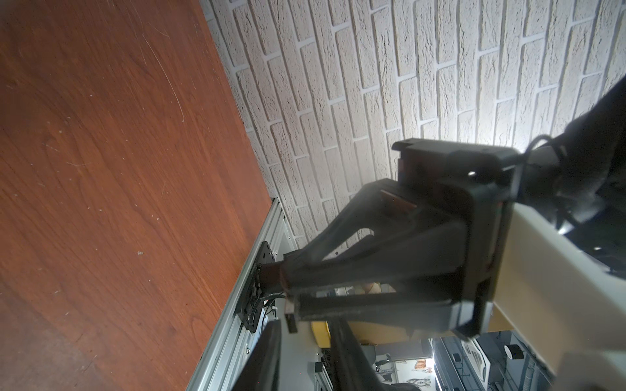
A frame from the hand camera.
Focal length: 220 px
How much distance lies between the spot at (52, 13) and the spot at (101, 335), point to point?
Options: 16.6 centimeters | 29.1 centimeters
29.1 centimeters
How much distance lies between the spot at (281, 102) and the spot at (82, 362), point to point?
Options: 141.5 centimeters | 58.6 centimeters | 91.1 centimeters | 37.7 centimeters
58.6 centimeters
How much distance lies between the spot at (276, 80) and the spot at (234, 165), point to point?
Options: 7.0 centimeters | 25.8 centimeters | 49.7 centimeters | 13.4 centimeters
25.8 centimeters
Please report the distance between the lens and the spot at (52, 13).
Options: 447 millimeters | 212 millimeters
212 millimeters
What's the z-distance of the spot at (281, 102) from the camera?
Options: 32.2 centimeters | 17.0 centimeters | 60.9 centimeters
60.9 centimeters
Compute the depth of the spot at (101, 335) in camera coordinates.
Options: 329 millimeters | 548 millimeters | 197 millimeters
197 millimeters
